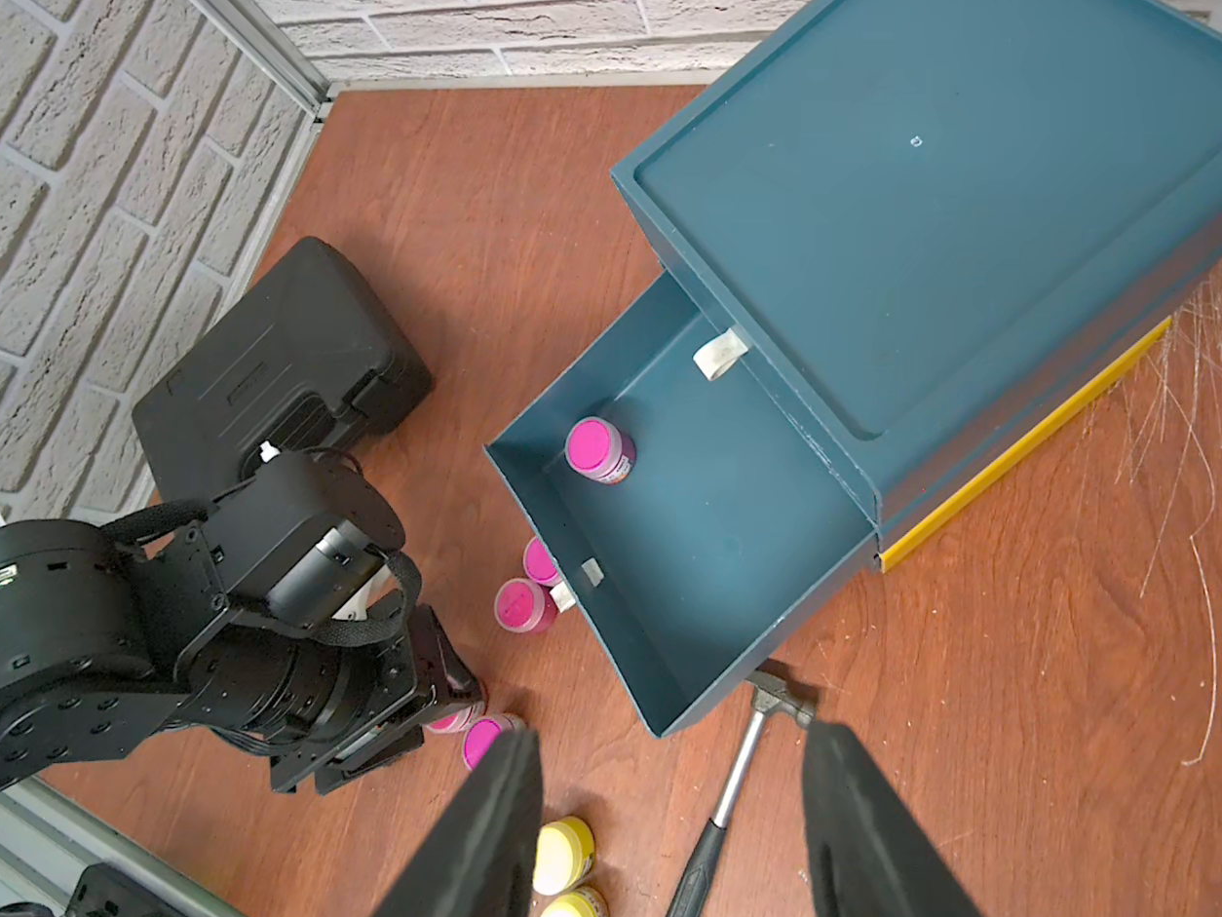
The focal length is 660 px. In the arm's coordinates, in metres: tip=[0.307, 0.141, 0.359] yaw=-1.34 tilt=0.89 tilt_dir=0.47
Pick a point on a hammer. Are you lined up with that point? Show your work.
Hammer: at (776, 699)
Spot straight below the gripper: (833, 709)
Gap right in the picture ≈ -0.033 m
Gap up in the picture ≈ 0.006 m
Picture right, in the arm's axes = (cos(yaw), sin(yaw)) = (cos(-1.34), sin(-1.34)) = (0.229, -0.973)
Picture up, in the arm's axes = (-sin(yaw), cos(yaw)) = (0.973, 0.229)
Move = gap right * picture right + gap up * picture up = -0.033 * (0.229, -0.973) + 0.006 * (0.973, 0.229) = (-0.002, 0.033) m
Target = tip + move = (0.307, 0.141) + (-0.002, 0.033) = (0.305, 0.174) m
Length of the move = sqrt((-0.002)^2 + 0.033^2) = 0.033 m
Lined up (within 0.02 m)? 0.033 >= 0.02, so no
